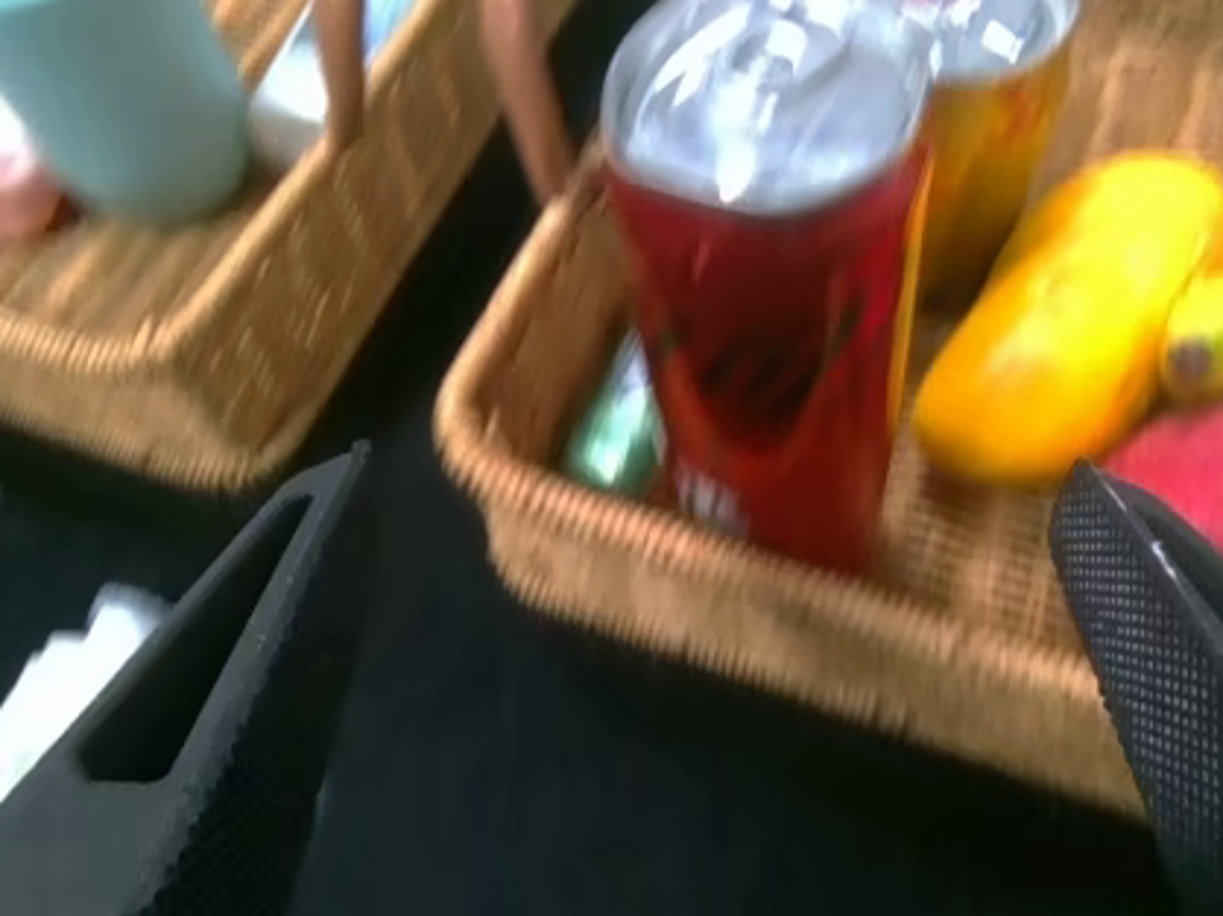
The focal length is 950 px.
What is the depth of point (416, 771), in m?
0.26
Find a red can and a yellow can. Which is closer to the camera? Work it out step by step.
Red can: pixel (765, 89), depth ~ 14.5 cm
Yellow can: pixel (1007, 80), depth ~ 22.8 cm
Compare the depths: 14.5 < 22.8
Answer: red can
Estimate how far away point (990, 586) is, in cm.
26.9
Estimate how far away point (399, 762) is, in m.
0.26
